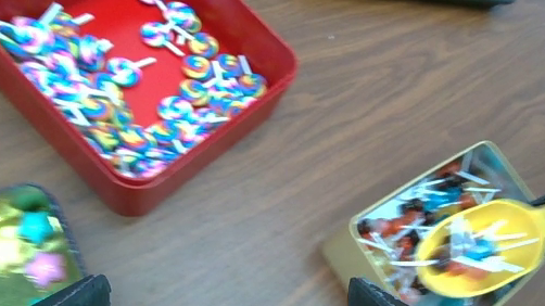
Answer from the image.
How far do the arm's fingertips sit from the yellow scoop at (524, 225)? I need it in meters. Answer in JSON.
=> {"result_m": 0.289}
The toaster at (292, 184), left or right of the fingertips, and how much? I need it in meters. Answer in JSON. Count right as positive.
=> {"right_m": null}
